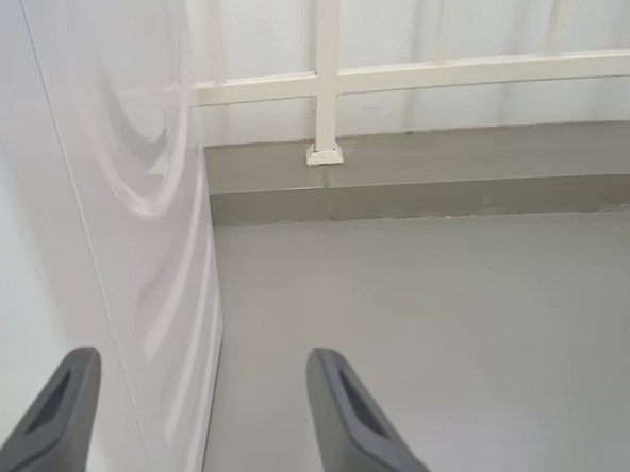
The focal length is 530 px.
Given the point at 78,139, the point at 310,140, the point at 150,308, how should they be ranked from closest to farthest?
1. the point at 78,139
2. the point at 150,308
3. the point at 310,140

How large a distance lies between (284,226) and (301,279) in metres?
0.21

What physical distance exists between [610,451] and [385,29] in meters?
0.94

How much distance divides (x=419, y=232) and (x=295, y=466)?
62.8 centimetres

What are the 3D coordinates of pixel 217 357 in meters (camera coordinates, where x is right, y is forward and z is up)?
(-0.142, 0.757, -0.180)

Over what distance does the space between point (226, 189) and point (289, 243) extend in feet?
0.62

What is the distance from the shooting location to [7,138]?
194 millimetres

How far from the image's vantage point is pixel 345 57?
1.28m

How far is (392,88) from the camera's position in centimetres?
122.9

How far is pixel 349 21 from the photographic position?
124.6 cm

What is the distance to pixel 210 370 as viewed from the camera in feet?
2.18

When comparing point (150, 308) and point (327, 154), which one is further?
point (327, 154)

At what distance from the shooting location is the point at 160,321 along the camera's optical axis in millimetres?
418

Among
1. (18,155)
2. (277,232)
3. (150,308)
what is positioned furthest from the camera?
(277,232)

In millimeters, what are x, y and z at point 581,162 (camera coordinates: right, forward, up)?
(516, 1217, 137)

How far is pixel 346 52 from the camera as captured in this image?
127.6cm

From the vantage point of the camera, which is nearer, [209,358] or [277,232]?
[209,358]

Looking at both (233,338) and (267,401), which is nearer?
(267,401)

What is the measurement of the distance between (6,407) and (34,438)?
9.00 inches

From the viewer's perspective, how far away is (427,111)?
141.8 centimetres

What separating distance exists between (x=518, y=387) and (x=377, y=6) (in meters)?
0.85

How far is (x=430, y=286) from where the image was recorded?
962mm

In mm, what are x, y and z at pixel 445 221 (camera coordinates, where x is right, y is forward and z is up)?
(255, 1171, 23)
